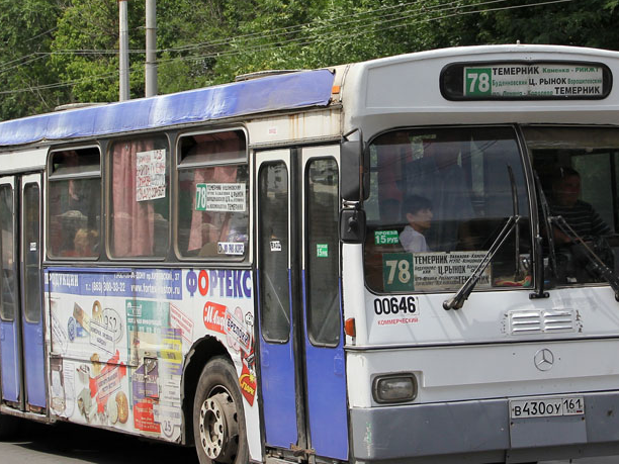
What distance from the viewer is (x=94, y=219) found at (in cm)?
1138

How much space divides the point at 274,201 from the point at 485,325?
1.62 metres

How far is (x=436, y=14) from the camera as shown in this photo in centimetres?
3470

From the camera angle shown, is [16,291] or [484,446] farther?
[16,291]

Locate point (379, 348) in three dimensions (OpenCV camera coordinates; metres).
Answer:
(0.39, 0.64, 7.81)

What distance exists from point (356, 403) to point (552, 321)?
1.27m

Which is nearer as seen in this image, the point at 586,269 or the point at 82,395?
the point at 586,269

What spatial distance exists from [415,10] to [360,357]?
2818cm

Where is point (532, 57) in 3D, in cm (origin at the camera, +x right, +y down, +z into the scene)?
(134, -105, 838)

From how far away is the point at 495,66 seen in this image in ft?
27.1

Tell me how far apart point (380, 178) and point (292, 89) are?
39.6 inches

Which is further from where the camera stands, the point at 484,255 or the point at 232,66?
the point at 232,66

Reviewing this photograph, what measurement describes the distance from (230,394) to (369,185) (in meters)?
2.12

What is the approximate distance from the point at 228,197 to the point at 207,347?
1065 millimetres

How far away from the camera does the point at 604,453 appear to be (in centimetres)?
839

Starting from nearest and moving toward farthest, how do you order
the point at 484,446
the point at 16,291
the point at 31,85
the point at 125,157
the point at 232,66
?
the point at 484,446
the point at 125,157
the point at 16,291
the point at 232,66
the point at 31,85

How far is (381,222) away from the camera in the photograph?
7.91m

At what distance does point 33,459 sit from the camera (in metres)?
12.2

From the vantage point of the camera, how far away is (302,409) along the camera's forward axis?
8416 mm

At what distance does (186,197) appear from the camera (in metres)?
9.96

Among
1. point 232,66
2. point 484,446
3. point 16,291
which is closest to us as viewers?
point 484,446

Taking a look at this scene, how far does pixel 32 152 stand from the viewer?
41.4ft

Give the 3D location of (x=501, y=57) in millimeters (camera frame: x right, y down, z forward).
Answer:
(1139, -1039, 8290)
